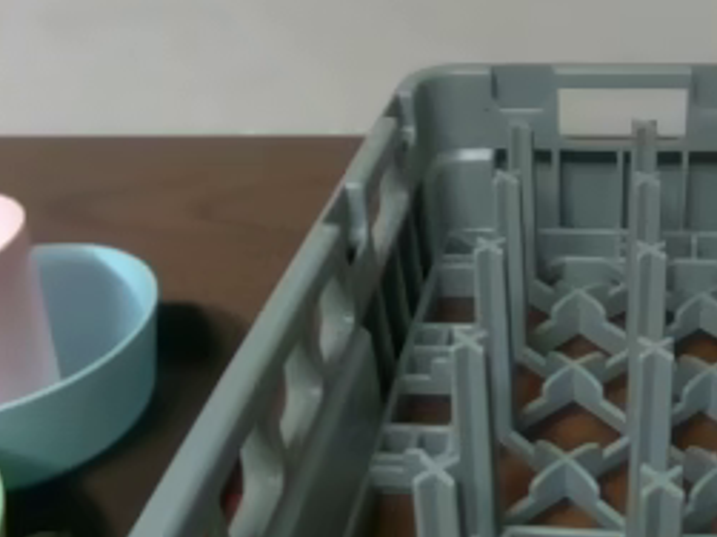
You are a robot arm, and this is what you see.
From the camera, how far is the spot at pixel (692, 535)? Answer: Somewhere near 0.280 m.
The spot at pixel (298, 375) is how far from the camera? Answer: 0.287 m.
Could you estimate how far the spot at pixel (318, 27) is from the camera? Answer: About 0.610 m.
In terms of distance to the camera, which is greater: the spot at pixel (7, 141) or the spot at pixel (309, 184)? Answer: My answer is the spot at pixel (7, 141).
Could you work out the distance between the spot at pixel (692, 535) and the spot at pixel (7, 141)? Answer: ~0.569 m
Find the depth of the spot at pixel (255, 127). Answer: It's 0.658 m away.
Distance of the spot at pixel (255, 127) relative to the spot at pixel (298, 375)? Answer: They're about 0.396 m apart.
